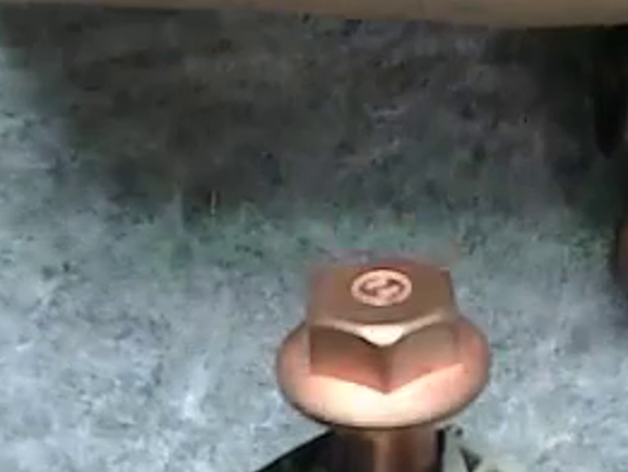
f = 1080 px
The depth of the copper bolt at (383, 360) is 0.11 meters.
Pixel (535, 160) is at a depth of 0.15 meters.
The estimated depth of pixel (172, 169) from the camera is 0.16 meters.
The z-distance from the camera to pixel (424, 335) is 0.11 meters.
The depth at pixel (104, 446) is 0.16 meters.
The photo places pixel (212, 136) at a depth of 0.16 meters.
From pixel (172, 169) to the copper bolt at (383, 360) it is 0.06 meters.
